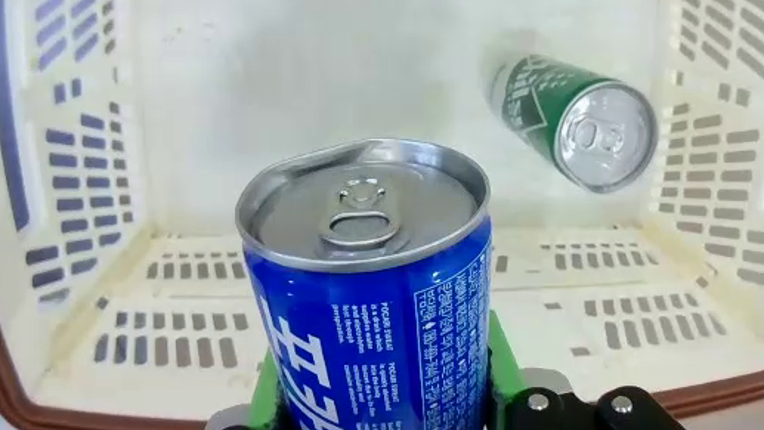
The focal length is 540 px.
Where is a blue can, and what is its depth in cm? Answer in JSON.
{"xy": [367, 347], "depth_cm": 9.7}
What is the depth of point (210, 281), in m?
0.302
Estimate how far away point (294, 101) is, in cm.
34.1
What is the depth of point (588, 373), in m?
0.229
